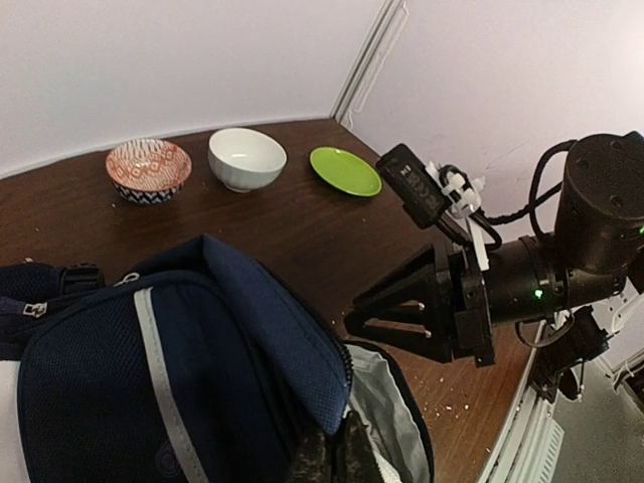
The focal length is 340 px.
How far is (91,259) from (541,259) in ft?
1.428

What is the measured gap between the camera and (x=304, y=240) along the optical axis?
1.612 feet

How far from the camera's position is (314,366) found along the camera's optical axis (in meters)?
0.085

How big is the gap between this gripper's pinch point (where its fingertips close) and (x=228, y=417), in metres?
0.057

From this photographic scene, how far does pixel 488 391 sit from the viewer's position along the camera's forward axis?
0.428m

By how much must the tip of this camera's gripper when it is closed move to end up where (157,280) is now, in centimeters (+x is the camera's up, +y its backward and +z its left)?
(3.9, -5.7, 8.5)

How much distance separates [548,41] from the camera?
505 mm

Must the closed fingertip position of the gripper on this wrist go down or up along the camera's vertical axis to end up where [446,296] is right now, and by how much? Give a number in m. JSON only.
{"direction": "up", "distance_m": 0.026}

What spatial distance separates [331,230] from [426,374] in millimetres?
259

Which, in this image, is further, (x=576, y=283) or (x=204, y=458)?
(x=576, y=283)

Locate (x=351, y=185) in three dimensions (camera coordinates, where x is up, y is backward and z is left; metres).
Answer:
(0.126, -0.637, -0.041)

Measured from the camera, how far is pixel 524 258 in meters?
0.195

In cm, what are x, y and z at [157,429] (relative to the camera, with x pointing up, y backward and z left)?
(-8.2, -12.9, 8.0)

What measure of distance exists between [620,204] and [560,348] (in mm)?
503

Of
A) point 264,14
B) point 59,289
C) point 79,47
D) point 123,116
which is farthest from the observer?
point 264,14

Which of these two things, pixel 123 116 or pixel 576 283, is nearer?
pixel 576 283

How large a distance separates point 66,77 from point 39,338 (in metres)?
0.424

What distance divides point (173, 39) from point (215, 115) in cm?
19.6

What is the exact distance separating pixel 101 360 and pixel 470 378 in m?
0.450

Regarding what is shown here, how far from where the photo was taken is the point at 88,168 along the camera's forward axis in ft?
1.343

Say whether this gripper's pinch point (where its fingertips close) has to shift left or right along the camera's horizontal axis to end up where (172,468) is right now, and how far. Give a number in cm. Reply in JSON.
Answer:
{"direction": "left", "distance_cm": 7.3}

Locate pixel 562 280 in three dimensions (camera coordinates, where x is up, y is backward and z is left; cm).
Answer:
(-1.8, -18.0, -14.8)

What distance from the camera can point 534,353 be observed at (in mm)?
529

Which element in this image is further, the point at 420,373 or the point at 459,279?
the point at 420,373

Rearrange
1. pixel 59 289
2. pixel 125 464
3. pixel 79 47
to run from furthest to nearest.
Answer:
1. pixel 79 47
2. pixel 59 289
3. pixel 125 464

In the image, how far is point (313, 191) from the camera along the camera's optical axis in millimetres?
586

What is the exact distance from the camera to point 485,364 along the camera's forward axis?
18.9cm
